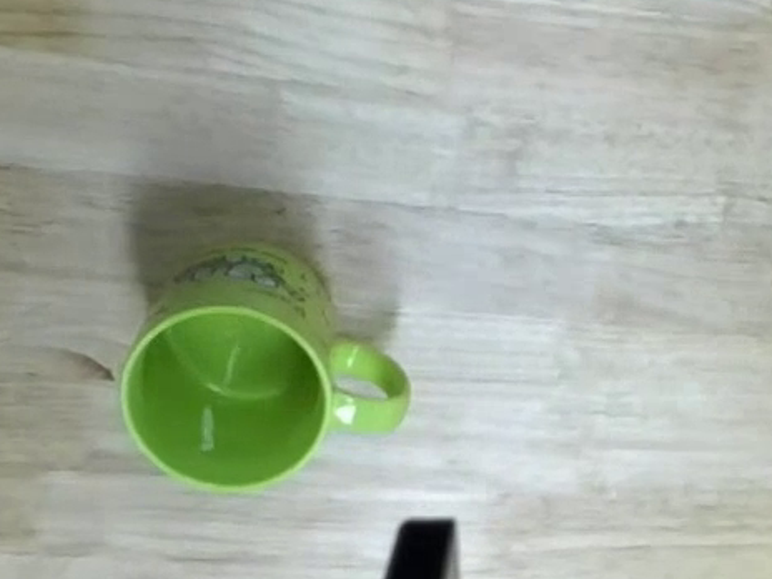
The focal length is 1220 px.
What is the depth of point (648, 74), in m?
0.571
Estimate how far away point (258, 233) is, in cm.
57.5
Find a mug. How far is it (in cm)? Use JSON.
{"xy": [243, 361], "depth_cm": 59.1}
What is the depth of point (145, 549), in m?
0.637
